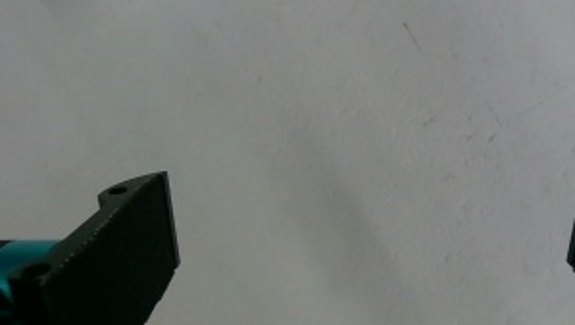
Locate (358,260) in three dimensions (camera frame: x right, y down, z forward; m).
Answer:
(0.033, 0.045, 0.188)

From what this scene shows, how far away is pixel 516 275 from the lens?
184mm

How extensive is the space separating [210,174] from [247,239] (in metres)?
0.034

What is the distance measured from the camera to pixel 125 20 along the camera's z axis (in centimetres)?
19.1

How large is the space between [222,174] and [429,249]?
3.94 inches

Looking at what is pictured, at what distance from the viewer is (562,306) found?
183 mm

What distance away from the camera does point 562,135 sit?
0.180 metres

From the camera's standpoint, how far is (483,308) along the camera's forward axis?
18.5cm

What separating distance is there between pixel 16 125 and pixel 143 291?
14.8 cm

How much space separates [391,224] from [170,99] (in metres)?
0.114

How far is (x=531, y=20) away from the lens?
7.05 inches

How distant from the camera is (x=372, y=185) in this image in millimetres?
187

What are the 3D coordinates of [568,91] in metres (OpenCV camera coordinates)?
(0.128, -0.033, 0.179)

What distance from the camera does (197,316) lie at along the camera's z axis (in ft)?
0.637

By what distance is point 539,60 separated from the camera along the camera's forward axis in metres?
0.180

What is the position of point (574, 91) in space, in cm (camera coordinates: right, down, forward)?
(13.1, -3.3, 17.9)

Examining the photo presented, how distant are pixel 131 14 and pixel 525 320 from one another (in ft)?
0.744

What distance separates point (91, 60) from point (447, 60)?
0.521ft
